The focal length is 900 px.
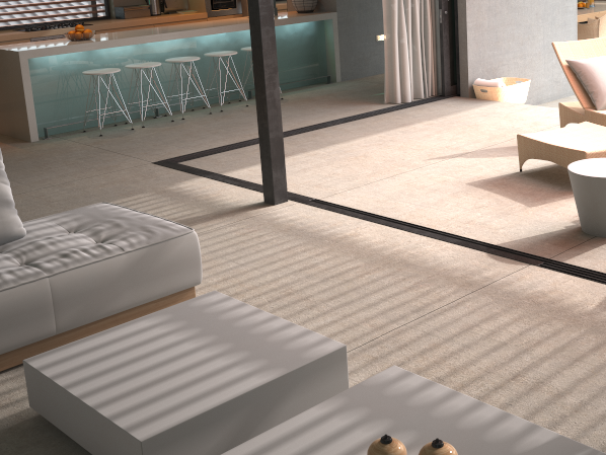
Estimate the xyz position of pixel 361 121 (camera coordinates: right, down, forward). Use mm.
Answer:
(592, -1083, 9072)

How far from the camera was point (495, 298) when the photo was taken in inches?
177

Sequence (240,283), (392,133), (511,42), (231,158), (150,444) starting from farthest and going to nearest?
(511,42) > (392,133) > (231,158) > (240,283) > (150,444)

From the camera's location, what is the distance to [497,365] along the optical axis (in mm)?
3821

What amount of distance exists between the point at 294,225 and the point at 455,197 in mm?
1212

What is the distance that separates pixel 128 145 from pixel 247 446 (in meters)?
6.06

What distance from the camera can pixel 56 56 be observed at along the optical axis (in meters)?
9.22

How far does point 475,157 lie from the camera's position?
7305 mm

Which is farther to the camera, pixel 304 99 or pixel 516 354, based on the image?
pixel 304 99

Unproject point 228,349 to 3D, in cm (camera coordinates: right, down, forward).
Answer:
(-29, 47, 363)

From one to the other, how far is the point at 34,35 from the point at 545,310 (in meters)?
8.43

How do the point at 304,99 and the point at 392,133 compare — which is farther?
the point at 304,99

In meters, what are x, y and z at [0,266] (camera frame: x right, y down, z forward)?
(-1.40, 0.17, 4.36)

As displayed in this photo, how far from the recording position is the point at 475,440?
9.32 feet

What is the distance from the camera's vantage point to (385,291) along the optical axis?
185 inches

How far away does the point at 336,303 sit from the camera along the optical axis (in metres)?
4.60

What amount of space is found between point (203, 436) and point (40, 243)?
1786mm

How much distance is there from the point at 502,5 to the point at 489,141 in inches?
114

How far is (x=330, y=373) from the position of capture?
354 cm

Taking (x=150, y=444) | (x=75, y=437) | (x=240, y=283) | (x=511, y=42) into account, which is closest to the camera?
(x=150, y=444)

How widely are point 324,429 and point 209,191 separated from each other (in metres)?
4.04

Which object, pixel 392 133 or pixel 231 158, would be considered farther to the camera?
pixel 392 133

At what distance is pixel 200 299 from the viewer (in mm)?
4143
